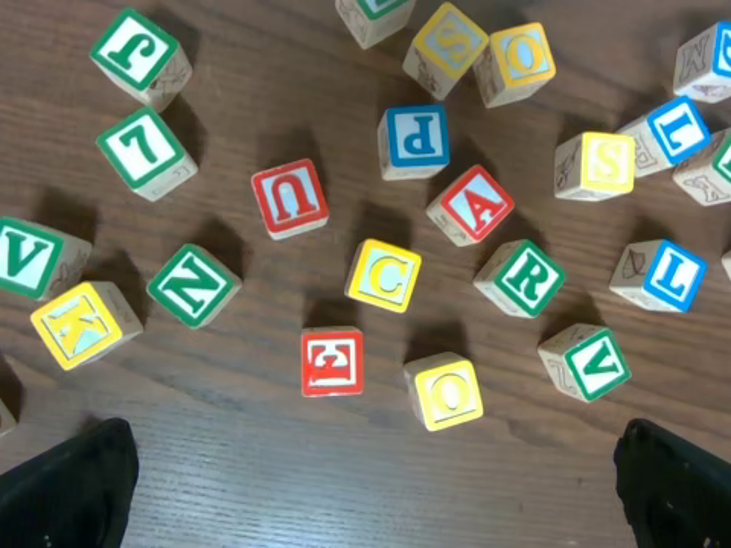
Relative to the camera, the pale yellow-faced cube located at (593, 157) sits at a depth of 10 inches.
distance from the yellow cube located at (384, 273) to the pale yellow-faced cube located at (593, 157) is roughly 5 inches
